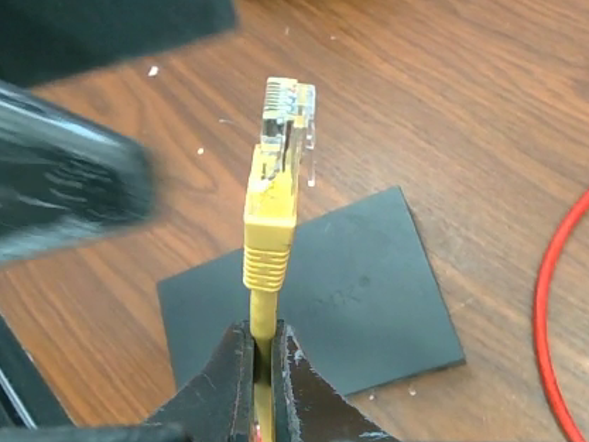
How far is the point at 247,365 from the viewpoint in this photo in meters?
0.112

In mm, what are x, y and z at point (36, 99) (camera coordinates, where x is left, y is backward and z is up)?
(36, -77, 17)

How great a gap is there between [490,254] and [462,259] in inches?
0.58

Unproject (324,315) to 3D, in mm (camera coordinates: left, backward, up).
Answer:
(-16, -298, -51)

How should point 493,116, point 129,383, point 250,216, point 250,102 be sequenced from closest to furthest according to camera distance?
point 250,216 → point 493,116 → point 129,383 → point 250,102

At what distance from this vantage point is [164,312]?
0.332m

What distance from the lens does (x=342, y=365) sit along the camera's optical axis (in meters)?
0.286

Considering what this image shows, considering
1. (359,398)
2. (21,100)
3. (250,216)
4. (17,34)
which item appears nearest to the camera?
(21,100)

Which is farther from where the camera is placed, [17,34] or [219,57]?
[219,57]

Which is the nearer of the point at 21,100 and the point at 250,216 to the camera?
the point at 21,100

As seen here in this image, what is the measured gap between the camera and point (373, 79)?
1.195ft

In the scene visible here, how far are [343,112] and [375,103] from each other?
20mm

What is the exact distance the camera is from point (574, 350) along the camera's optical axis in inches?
10.86

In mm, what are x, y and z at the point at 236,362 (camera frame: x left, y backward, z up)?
(12, -113, -29)

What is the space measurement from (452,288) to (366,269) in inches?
1.95

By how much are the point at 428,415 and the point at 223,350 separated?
202mm

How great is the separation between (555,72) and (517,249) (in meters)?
0.105

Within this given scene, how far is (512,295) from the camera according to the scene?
0.964 feet

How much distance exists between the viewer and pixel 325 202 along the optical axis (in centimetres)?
34.7

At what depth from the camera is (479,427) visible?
0.912ft

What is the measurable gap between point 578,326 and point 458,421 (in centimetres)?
7.6

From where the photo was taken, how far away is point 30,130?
7.5 cm

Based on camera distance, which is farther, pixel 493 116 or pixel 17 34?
pixel 493 116
